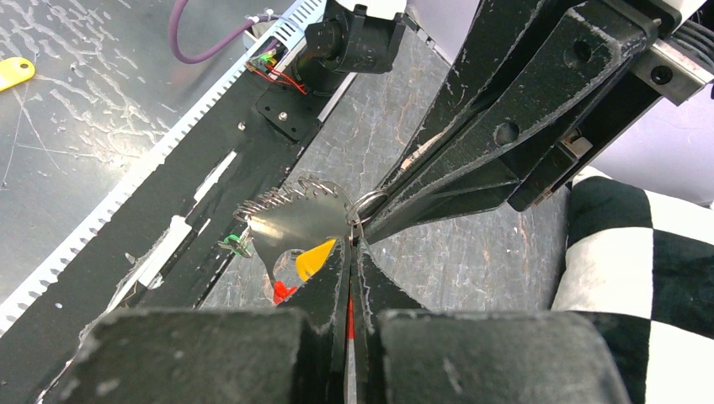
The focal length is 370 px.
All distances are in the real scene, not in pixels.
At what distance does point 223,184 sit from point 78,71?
173 mm

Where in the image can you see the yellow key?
[316,257]

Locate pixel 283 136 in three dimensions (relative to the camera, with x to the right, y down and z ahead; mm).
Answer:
(-89, -82, 451)

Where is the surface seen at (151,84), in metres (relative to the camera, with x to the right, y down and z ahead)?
(-0.217, -0.127, 0.386)

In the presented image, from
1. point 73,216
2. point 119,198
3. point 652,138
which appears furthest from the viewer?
point 652,138

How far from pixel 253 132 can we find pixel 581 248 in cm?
57.3

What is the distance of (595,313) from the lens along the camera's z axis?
1.748ft

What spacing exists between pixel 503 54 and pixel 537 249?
616 mm

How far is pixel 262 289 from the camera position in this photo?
15.71 inches

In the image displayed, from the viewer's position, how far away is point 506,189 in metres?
0.179

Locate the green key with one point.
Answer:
(238,244)

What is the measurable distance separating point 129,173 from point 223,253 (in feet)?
0.397

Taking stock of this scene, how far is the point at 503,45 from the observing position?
12.6 centimetres

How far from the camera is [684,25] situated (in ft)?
0.374

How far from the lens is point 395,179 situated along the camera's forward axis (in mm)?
156

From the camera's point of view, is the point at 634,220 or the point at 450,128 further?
the point at 634,220

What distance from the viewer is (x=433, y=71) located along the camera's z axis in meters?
0.629

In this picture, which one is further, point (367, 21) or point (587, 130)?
point (367, 21)

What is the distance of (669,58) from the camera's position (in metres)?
0.108
